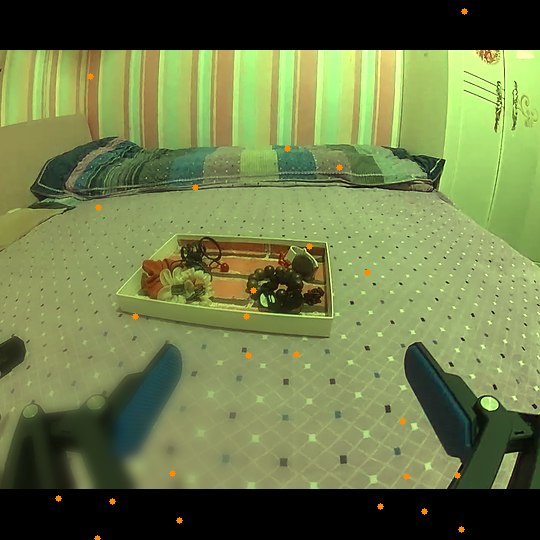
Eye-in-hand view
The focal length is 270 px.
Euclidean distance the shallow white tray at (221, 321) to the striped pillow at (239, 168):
91 cm
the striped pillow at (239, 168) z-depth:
112 cm
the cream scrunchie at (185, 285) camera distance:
41 cm
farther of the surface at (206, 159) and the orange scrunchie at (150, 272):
the surface at (206, 159)
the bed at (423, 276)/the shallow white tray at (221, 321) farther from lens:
the bed
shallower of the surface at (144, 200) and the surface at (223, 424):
the surface at (223, 424)
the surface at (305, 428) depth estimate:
23 cm
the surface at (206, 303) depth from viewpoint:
41 cm
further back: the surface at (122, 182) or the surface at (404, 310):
the surface at (122, 182)
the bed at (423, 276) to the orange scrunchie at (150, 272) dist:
50 cm
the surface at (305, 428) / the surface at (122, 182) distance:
131 cm
